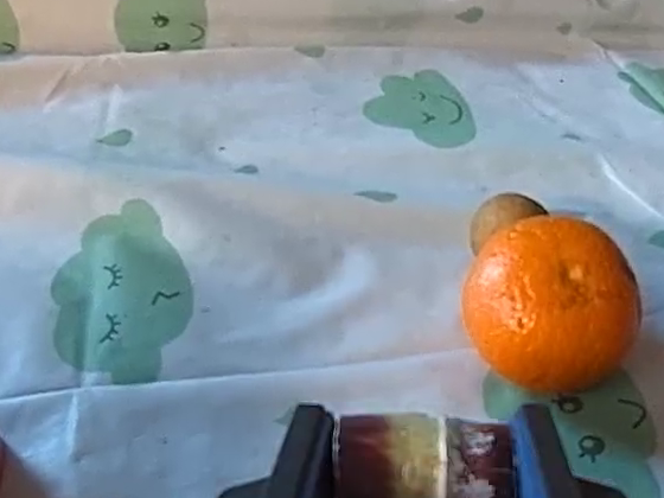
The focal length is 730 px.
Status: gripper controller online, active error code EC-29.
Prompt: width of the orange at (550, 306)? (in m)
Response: 0.046

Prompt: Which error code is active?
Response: The active error code is EC-29.

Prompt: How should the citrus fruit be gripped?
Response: Gently, around its sides, without squeezing hard

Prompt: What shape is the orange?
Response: The orange is round, like a slightly flattened ball.

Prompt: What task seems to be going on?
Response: Moving held item over a tablecloth

